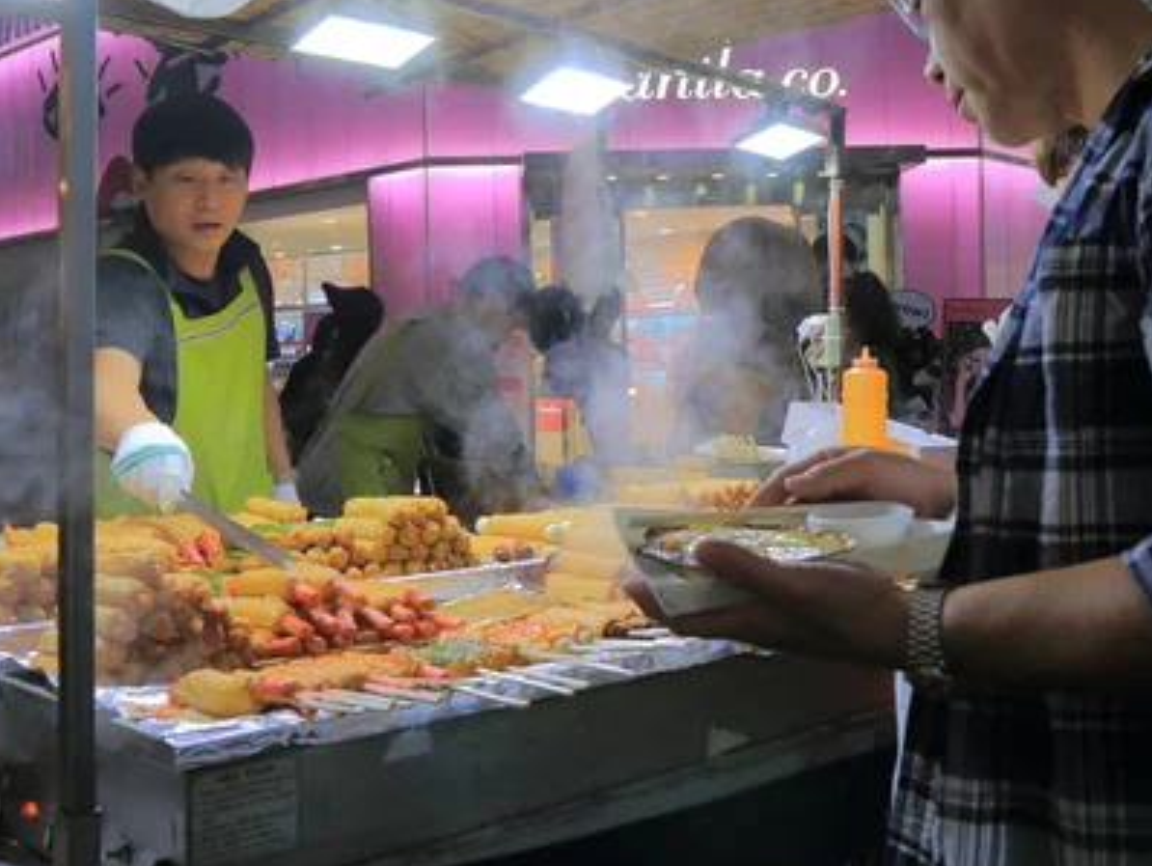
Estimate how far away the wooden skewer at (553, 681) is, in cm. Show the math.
Edge pixels: (507, 671), (585, 688)
Real span ~ 13.0 cm
Apparent span = sqrt((585 - 507)**2 + (688 - 671)**2) = 80 px
Focal length ~ 1230 px
Distance = focal length * real span / apparent span = 1230 * 13.0 / 80 = 199.9 cm
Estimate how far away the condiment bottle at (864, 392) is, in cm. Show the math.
Edge pixels: (864, 347), (864, 446)
Real span ~ 28.3 cm
Apparent span = 446 - 347 = 99 px
Distance = focal length * real span / apparent span = 1230 * 28.3 / 99 = 351.6 cm
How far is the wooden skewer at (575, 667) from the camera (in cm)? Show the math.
Edge pixels: (542, 661), (637, 676)
Real span ~ 16.6 cm
Apparent span = sqrt((637 - 542)**2 + (676 - 661)**2) = 96 px
Distance = focal length * real span / apparent span = 1230 * 16.6 / 96 = 212.7 cm
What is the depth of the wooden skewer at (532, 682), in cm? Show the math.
Edge pixels: (486, 672), (573, 693)
Real span ~ 14.4 cm
Apparent span = sqrt((573 - 486)**2 + (693 - 672)**2) = 89 px
Distance = focal length * real span / apparent span = 1230 * 14.4 / 89 = 199.0 cm
